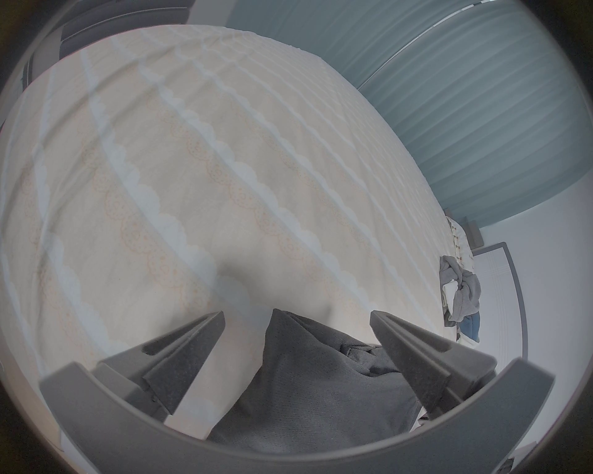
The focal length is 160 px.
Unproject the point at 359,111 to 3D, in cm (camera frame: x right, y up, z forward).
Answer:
(22.8, 44.3, 44.9)

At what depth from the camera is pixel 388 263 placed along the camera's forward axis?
0.698 feet

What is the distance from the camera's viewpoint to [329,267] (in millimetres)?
149

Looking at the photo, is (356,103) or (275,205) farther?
(356,103)

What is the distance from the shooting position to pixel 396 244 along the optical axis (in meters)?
0.245

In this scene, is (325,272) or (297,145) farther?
(297,145)

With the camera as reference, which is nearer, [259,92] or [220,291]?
[220,291]

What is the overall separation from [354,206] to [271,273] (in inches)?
5.74

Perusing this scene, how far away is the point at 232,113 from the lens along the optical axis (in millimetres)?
143

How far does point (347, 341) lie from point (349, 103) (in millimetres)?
636

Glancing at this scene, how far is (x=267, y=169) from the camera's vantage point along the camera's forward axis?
0.476 feet

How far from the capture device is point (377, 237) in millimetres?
214

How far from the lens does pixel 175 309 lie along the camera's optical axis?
0.076 meters

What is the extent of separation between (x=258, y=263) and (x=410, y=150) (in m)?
1.502

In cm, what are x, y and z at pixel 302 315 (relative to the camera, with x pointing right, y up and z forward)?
(0.6, -6.1, 11.9)

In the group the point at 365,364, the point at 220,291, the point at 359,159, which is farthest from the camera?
the point at 359,159

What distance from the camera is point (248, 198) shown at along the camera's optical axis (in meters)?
0.125

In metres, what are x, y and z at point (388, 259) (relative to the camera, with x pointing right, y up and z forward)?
(0.137, -0.032, 0.214)

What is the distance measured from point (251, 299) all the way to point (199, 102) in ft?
0.663

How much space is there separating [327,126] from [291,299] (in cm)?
28.1

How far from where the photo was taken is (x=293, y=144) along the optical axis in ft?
0.584

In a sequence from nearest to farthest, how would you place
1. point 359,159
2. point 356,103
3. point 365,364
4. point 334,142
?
point 365,364 → point 334,142 → point 359,159 → point 356,103

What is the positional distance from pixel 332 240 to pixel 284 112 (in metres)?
0.192
